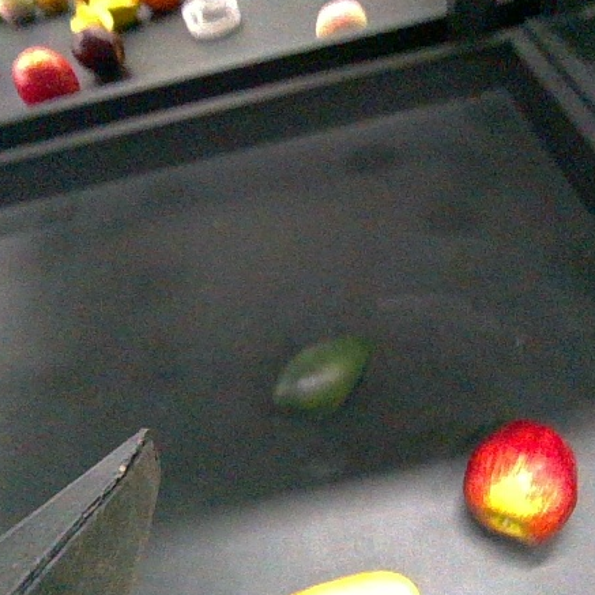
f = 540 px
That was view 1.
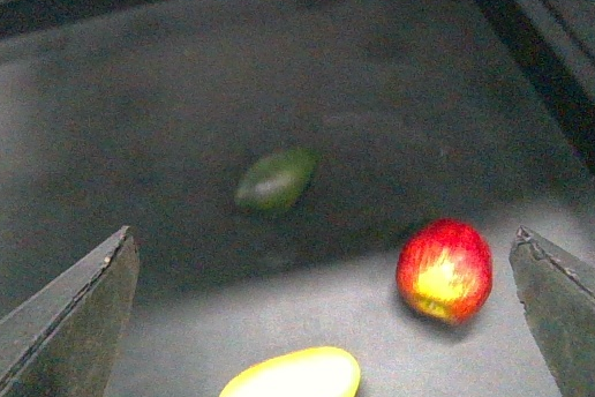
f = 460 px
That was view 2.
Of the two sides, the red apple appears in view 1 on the right.
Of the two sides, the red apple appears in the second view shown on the right.
